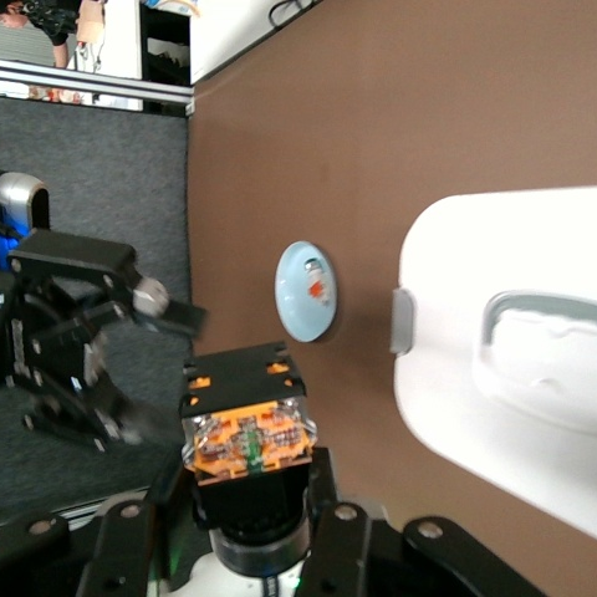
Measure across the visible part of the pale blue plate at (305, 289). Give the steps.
True span ≈ 18.5 cm
Opposite edges: (305, 241), (305, 341)
Apparent span = 341 - 241 = 100 px
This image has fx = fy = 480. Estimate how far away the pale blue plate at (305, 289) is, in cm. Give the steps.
Distance from the camera = focal length × true span / apparent span = 480 × 18.5 / 100 = 88.8 cm
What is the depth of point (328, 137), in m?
0.818
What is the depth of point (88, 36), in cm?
245.1
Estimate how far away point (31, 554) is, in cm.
10.1
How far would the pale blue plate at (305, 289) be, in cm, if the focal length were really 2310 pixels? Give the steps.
Distance from the camera = focal length × true span / apparent span = 2310 × 18.5 / 100 = 427.4 cm
